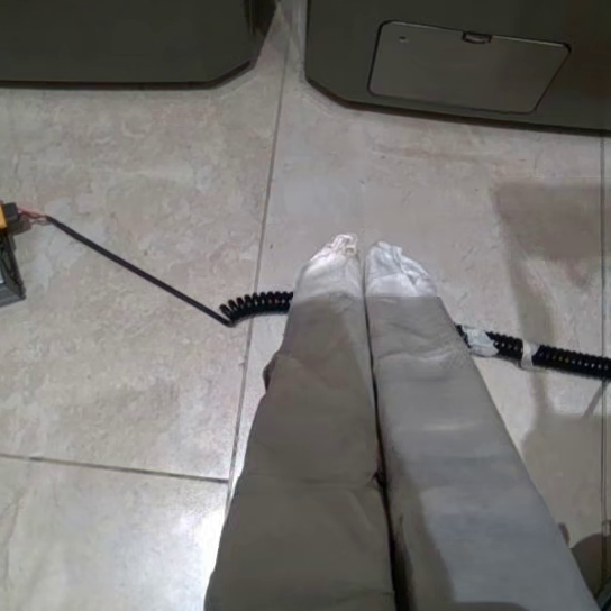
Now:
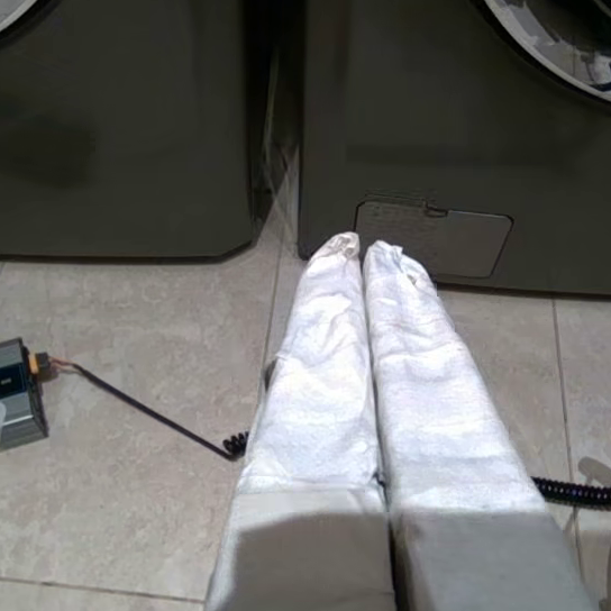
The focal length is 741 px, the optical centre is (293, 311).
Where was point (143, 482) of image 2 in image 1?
[132, 350]
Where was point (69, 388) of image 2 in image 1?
[44, 241]
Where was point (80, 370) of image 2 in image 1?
[55, 222]
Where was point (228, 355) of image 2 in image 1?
[224, 203]
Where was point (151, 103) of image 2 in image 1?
out of view
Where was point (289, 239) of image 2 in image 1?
[294, 58]
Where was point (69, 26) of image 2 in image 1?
out of view
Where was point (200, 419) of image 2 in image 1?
[193, 278]
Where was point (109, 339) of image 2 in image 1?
[87, 184]
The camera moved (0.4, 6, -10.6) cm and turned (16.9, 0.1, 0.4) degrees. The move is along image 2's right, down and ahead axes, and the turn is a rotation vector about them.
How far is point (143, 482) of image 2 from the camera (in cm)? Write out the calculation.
Match in image 1: (132, 350)
Lens distortion: small
Corrected for the turn = (132, 350) rotated by (-16.9, -0.1, -0.4) degrees = (122, 581)
Parallax in y = 581 - 482 = 99 px
Pixels from centre = 581 - 311 = 270 px
Depth = (focal length × move down - pixels from centre × move ahead) / parallax = (741 × 6 - 270 × (-10.6)) / 99 = (4446 - (-2862)) / 99 = 7308 / 99 = 73.8 cm
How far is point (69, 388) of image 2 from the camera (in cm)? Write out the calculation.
Match in image 1: (44, 241)
Lens distortion: small
Corrected for the turn = (44, 241) rotated by (-16.9, -0.1, -0.4) degrees = (39, 464)
Parallax in y = 464 - 388 = 76 px
Pixels from centre = 464 - 311 = 153 px
Depth = (focal length × move down - pixels from centre × move ahead) / parallax = (741 × 6 - 153 × (-10.6)) / 76 = (4446 - (-1621.8)) / 76 = 6067.8 / 76 = 79.8 cm
